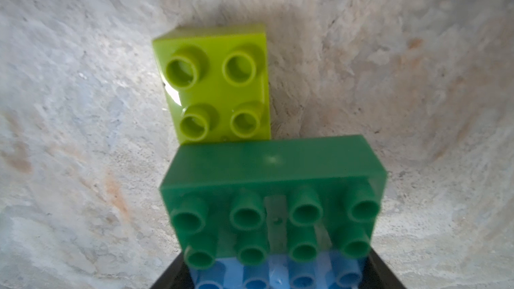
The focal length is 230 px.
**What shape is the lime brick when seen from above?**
Roughly square

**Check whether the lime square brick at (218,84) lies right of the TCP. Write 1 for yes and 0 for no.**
0

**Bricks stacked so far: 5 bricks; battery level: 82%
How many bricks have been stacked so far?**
5 bricks

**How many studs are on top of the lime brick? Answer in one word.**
Four

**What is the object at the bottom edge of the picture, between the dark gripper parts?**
It is a blue toy building brick with studs on top.

